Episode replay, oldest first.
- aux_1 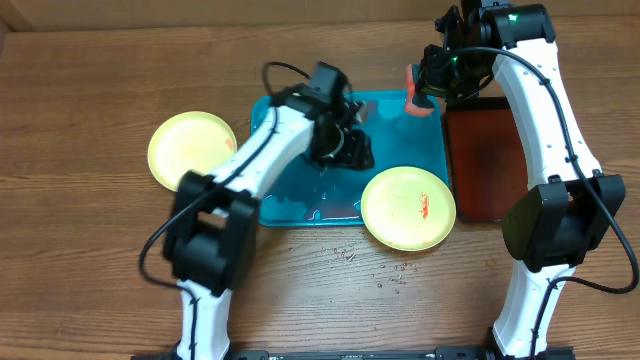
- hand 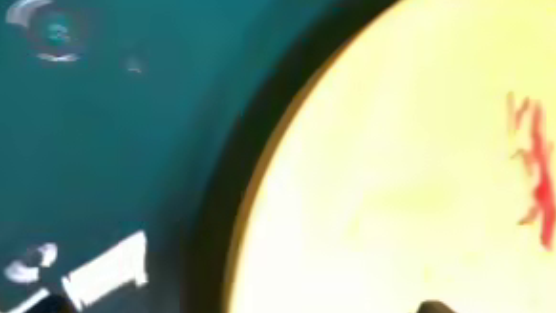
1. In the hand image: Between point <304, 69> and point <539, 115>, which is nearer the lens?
I'd say point <304, 69>.
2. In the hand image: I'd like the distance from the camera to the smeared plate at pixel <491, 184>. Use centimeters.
Somewhere near 20.2 cm.
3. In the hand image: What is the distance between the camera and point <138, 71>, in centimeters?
13.9 cm.
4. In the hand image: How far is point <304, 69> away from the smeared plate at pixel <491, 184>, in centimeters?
My estimate is 7.8 cm.
